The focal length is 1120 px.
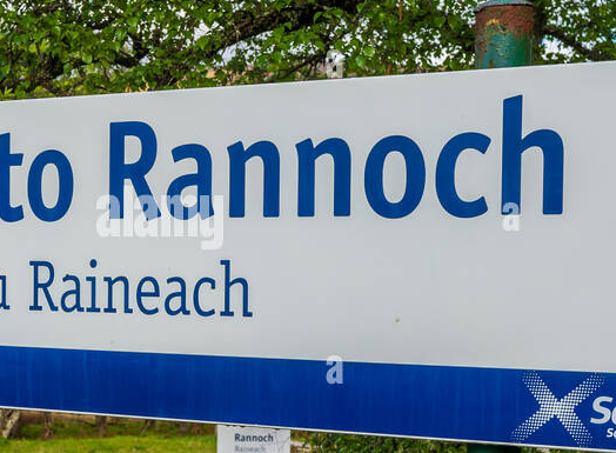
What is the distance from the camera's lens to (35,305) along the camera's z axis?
312 centimetres

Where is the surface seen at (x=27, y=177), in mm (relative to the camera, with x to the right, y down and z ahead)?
(-810, -144, 3164)

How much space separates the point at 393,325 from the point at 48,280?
1017 millimetres

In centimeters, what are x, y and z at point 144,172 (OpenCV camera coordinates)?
(-45, -15, 302)

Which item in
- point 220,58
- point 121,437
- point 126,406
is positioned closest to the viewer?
point 126,406

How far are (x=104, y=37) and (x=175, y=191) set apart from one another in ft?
18.4

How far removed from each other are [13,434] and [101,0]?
1032 inches

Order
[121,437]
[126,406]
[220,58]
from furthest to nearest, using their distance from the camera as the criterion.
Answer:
[121,437] > [220,58] > [126,406]

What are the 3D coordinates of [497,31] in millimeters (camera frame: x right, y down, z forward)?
(442, -461, 2751)

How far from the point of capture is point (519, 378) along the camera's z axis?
8.50 ft

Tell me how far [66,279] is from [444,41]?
24.4 feet

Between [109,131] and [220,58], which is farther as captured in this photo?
[220,58]

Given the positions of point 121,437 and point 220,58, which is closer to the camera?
point 220,58

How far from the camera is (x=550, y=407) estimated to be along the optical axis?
2571mm

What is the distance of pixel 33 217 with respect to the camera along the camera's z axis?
3.15 meters

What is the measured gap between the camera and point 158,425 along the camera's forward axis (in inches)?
1338

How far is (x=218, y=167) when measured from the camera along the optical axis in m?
2.92

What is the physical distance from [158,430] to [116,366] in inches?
1273

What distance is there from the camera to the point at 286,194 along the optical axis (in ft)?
9.34

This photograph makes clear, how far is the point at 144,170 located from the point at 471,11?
7.81 m

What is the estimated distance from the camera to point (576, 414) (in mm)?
2544

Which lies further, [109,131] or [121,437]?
[121,437]

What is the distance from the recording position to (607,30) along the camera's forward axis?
10707 mm
